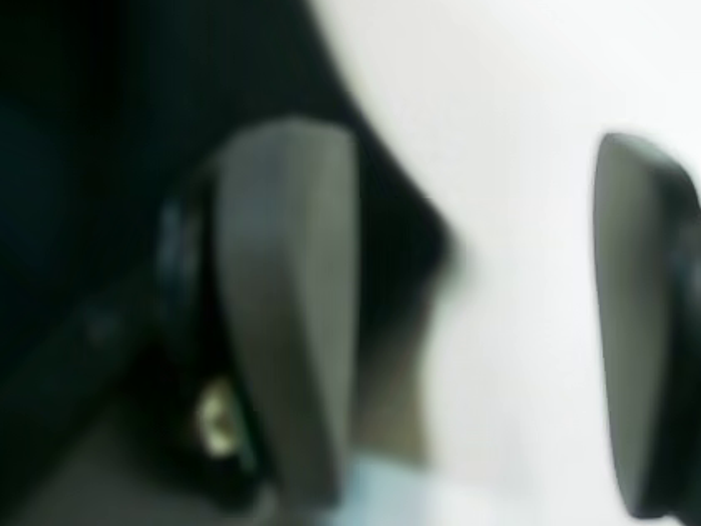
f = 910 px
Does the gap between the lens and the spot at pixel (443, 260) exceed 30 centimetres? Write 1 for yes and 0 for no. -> 0
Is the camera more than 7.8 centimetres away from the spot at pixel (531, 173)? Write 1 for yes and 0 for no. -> 1
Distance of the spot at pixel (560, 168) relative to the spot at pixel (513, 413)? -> 4.8 centimetres
